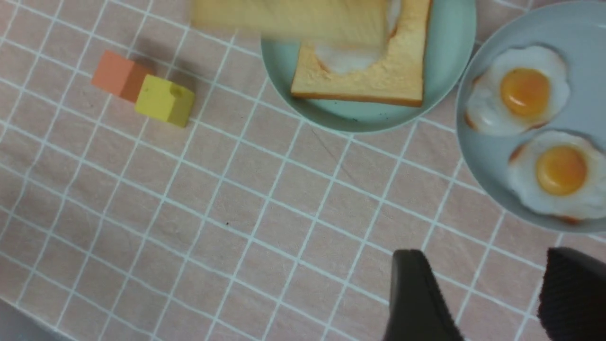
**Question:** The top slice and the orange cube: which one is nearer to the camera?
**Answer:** The top slice.

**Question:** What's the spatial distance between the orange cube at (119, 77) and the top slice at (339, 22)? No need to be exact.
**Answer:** Approximately 260 millimeters.

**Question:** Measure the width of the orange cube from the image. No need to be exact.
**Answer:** Approximately 43 millimeters.

